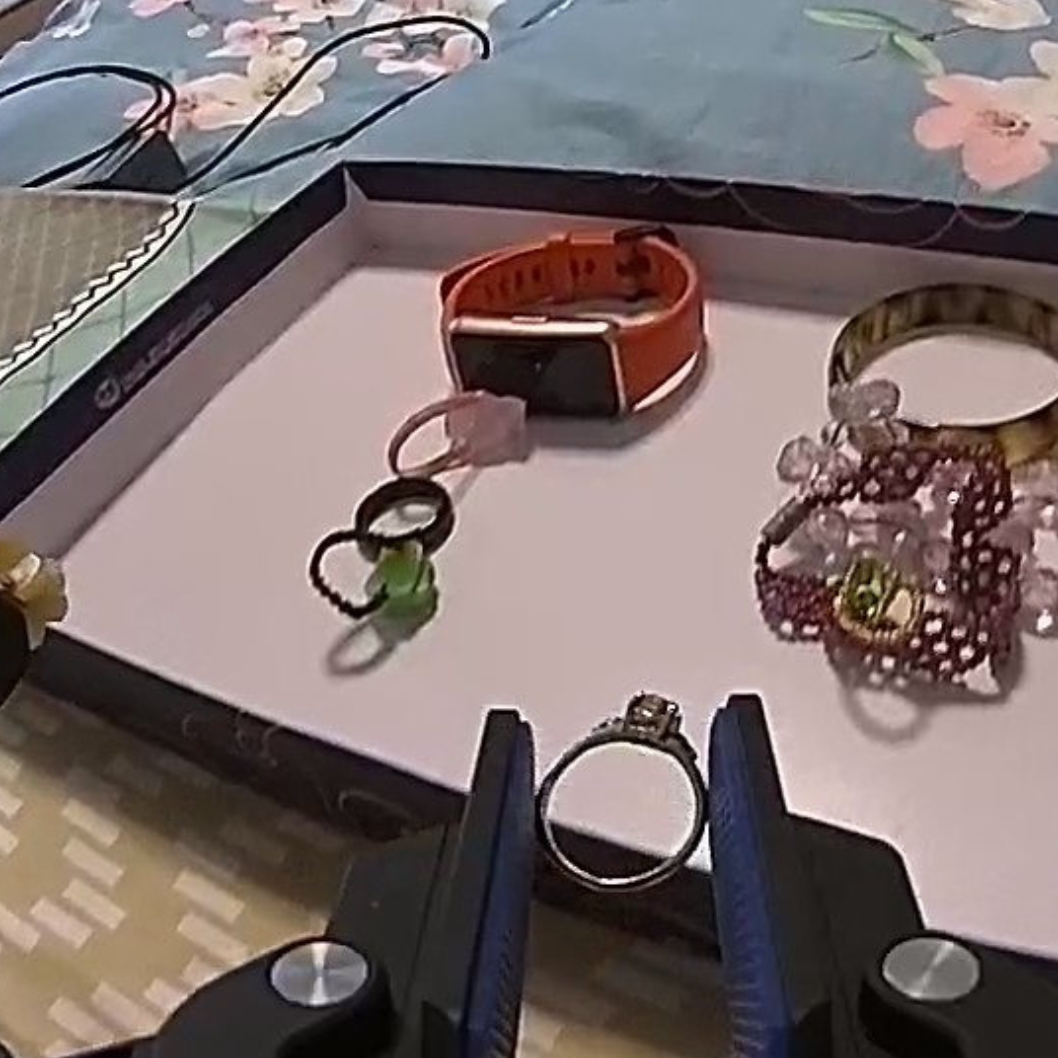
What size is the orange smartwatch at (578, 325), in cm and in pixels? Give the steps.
True span ≈ 6.1 cm
Endpoints: (445, 335), (703, 317)
Span in the image = √((703 - 445)² + (335 - 317)²) = 259 px
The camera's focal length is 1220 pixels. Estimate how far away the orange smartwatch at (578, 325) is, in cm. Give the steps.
Depth = focal length · true span / span in the image = 1220 · 6.1 / 259 = 28.7 cm
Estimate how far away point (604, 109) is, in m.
0.559
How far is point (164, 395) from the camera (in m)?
0.311
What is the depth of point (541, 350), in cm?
28.0
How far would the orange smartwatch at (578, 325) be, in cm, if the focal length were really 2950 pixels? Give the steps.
Depth = focal length · true span / span in the image = 2950 · 6.1 / 259 = 69.5 cm
